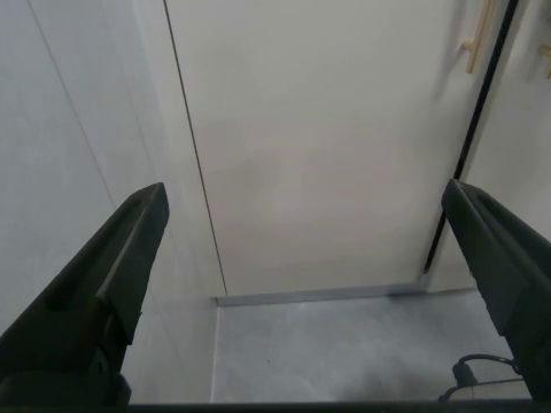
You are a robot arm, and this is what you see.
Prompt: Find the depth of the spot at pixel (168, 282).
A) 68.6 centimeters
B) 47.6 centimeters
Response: B

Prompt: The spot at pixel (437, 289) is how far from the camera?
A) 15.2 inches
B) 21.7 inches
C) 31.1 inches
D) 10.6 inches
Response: C

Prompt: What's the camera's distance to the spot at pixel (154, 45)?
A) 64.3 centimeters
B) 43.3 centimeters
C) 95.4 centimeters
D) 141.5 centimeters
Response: B

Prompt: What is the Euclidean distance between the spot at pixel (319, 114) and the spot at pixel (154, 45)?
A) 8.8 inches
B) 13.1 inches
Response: A

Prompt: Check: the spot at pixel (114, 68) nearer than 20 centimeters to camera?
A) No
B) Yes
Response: A

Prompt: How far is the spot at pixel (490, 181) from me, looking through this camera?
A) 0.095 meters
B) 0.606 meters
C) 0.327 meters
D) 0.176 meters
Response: B

